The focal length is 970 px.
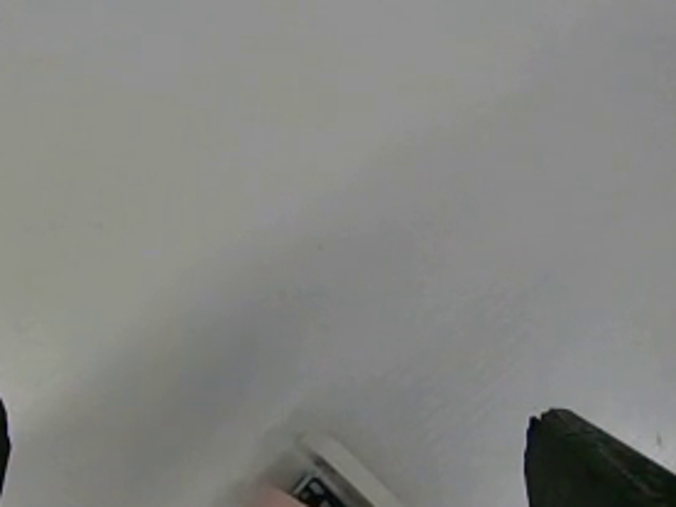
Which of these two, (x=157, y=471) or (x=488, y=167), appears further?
(x=488, y=167)

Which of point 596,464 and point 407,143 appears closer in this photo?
point 596,464

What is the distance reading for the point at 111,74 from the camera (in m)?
0.36

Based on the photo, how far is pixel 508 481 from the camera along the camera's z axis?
14.72 inches

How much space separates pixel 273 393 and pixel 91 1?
0.16 m

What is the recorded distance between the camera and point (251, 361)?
0.36 metres

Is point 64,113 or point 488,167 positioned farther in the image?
point 488,167

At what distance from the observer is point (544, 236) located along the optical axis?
401 mm

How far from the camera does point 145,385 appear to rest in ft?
1.12

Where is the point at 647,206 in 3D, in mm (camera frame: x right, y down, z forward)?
(132, -19, 418)

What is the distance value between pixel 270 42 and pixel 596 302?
16.9cm

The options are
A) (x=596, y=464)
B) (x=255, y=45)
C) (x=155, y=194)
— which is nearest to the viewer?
(x=596, y=464)

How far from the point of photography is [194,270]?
35.7cm

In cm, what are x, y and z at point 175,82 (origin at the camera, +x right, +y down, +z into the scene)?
(-6.3, -6.5, 37.1)

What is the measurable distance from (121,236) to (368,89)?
0.383ft

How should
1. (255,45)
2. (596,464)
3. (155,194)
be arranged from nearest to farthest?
1. (596,464)
2. (155,194)
3. (255,45)

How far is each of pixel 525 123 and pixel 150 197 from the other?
0.16 m

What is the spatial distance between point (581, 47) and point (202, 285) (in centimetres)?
19.7

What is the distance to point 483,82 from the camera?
409mm

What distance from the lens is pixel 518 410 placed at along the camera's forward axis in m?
0.38

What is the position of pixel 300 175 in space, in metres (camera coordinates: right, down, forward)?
(-0.015, -0.030, 0.377)

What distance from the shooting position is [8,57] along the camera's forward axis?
0.35m

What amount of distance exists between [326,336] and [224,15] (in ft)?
0.43
